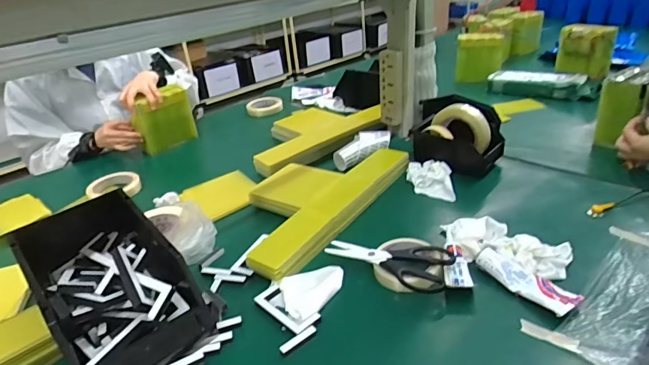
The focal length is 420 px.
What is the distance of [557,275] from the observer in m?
0.592

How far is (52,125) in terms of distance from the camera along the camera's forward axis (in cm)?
114.9

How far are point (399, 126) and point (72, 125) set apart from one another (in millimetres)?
889

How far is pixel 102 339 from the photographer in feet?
1.665

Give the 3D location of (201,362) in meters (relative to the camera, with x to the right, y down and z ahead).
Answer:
(-0.151, 0.222, 0.522)

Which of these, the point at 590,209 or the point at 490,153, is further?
the point at 490,153

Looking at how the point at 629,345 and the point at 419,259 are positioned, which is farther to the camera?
the point at 419,259

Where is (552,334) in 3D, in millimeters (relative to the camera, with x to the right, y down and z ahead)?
(271, 181, 503)

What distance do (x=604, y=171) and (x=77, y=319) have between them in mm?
1039

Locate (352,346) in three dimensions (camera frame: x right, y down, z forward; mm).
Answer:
(34, 200, 517)

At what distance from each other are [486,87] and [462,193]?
0.625 metres

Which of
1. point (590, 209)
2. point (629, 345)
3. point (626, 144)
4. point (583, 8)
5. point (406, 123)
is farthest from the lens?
point (583, 8)

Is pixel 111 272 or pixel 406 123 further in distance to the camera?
pixel 406 123

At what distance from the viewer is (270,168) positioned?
0.920 metres

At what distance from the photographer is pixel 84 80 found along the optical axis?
114.4cm

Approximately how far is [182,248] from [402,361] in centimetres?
38.9

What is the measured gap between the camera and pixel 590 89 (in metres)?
1.224

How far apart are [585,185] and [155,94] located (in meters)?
0.996

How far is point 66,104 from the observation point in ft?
3.755

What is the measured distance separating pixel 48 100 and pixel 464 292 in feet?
3.729

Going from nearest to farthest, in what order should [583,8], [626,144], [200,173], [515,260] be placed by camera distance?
[515,260] → [626,144] → [200,173] → [583,8]

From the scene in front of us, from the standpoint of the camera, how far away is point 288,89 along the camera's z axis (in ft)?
4.660

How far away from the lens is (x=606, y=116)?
2.932 ft
